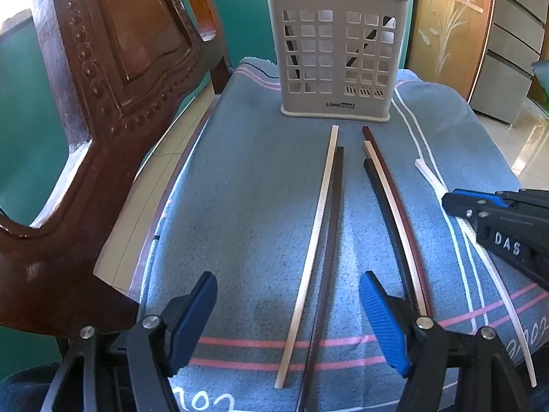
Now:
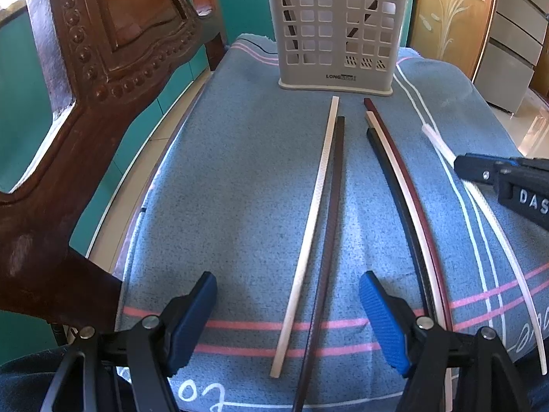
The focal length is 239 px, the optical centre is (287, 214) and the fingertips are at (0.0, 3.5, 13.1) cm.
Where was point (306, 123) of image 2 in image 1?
[306, 154]
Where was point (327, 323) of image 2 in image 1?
[325, 341]
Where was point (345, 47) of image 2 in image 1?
[344, 76]
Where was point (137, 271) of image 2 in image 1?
[154, 295]
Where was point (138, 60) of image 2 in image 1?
[149, 93]
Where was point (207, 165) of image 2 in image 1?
[214, 197]
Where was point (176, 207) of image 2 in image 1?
[187, 237]
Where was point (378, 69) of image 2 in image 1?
[376, 97]
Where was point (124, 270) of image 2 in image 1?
[141, 293]
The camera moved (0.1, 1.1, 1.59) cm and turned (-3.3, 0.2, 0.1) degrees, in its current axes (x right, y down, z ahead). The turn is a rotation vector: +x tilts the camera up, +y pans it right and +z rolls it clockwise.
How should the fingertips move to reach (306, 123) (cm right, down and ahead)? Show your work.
Same point in image 1: (306, 154)
Lens distortion: too large to triangulate
Depth by eye ≈ 20.5 cm
Right of the camera ≈ 1.7 cm
Down from the camera ≈ -8.2 cm
From the fingertips = (right, down, depth) - fingertips = (1.7, -8.2, 20.5) - (0.0, 3.5, 13.1) = (1.7, -11.7, 7.4) cm
Between the fingers? no
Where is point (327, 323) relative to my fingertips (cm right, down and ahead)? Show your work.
Same point in image 1: (325, 341)
Lens distortion: too large to triangulate
Depth by eye ≈ 11.2 cm
Right of the camera ≈ 2.1 cm
Down from the camera ≈ 5.6 cm
From the fingertips = (right, down, depth) - fingertips = (2.1, 5.6, 11.2) - (0.0, 3.5, 13.1) = (2.1, 2.1, -1.9) cm
Between the fingers? maybe
